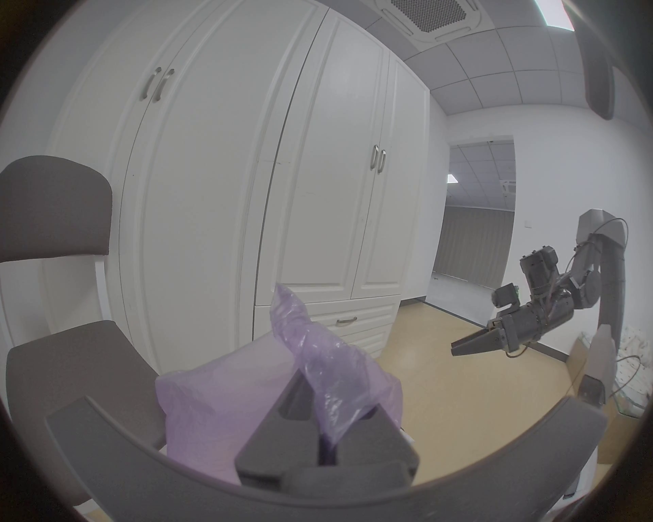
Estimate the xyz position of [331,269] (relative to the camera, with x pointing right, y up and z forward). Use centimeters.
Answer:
(2.0, -2.8, 65.7)

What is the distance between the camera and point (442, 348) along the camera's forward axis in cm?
118.9

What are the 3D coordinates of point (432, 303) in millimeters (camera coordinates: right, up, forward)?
(1621, -631, 2399)

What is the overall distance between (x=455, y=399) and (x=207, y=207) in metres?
1.379

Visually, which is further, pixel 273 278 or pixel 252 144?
pixel 273 278

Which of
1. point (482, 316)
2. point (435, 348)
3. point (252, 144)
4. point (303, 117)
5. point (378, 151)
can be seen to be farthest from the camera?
point (482, 316)

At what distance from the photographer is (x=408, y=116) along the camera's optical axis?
2.278ft

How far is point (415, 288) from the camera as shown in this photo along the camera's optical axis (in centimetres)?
215.6

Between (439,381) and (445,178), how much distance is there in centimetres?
249.0

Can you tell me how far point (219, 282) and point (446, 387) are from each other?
1248 mm

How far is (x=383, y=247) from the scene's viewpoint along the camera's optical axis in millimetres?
784

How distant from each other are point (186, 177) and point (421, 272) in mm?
2448

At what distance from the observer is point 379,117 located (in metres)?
0.607

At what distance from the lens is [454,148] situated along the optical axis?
2.593m

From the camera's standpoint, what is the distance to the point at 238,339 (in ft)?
1.700

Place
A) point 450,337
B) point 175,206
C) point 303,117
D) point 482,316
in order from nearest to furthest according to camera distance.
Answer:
point 175,206 < point 303,117 < point 450,337 < point 482,316

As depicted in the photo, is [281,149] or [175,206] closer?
[175,206]

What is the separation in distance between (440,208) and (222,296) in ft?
8.741

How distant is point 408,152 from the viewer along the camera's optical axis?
2.456ft

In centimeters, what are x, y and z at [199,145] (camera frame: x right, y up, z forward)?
(-32.6, 29.9, 34.1)

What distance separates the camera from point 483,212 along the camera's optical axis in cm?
419.7

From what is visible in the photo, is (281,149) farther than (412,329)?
No

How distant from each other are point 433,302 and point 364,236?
2.362 metres
